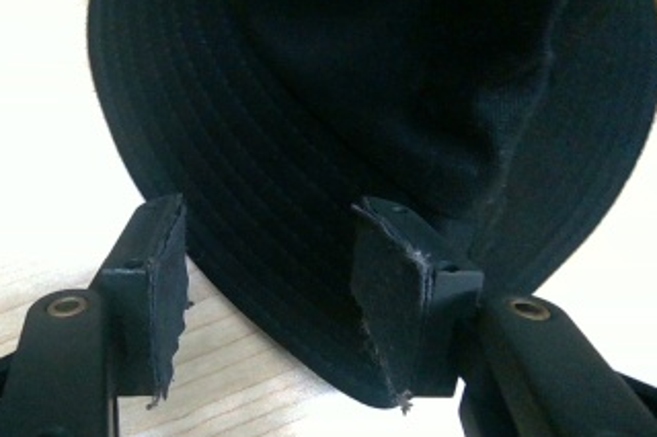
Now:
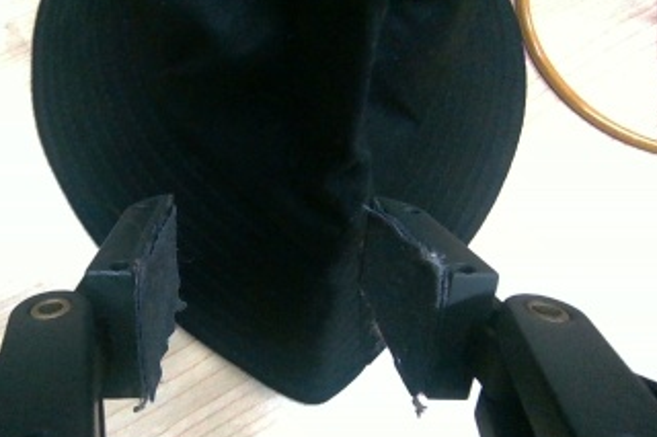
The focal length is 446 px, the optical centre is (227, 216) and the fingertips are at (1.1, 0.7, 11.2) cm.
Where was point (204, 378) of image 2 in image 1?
[242, 358]
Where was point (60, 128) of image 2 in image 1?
[118, 68]
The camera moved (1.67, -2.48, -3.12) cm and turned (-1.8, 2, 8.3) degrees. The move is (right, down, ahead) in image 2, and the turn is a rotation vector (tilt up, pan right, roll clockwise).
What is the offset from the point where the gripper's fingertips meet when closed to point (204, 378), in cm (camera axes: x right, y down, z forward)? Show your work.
Same point in image 1: (242, 358)
Lens distortion: small
Corrected for the turn = (242, 358) rotated by (1.8, -2, -8.3) degrees = (246, 340)
Parallax in x = 246 - 204 = 42 px
Pixels from centre = 246 - 227 = 19 px
Depth = (focal length · move right - pixels from centre · move ahead) / parallax = (446 · 1.67 - 19 · (-3.12)) / 42 = (744.82 - (-59.28)) / 42 = 804.1 / 42 = 19.1 cm
Right of the camera = (x - centre x) · depth / focal length = (204 - 227) · 19.1 / 446 = -1.0 cm
Down from the camera = (y - centre y) · depth / focal length = (378 - 216) · 19.1 / 446 = 6.9 cm
Offset = (right, down, depth) - fingertips = (-1.0, 6.9, 19.1) - (1.1, 0.7, 11.2) = (-2.1, 6.2, 7.9) cm
If I closed now, would that point be between the fingertips? no
